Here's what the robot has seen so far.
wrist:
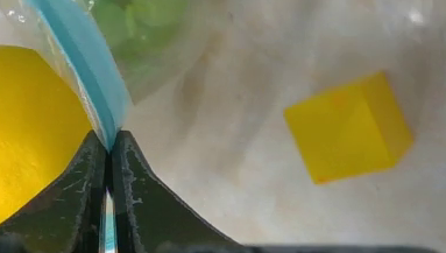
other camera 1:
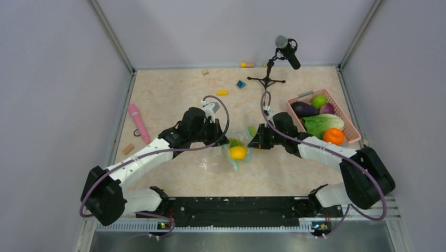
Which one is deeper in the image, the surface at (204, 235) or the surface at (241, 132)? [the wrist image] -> The farther one is the surface at (241, 132).
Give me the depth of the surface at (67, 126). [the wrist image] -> Depth: 15.2cm.
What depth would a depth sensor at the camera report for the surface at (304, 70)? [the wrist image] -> 18.1cm, roughly.
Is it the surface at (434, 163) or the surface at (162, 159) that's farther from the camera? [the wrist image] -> I think the surface at (162, 159).
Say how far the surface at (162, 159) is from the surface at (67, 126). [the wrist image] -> Somewhere around 7.6cm.
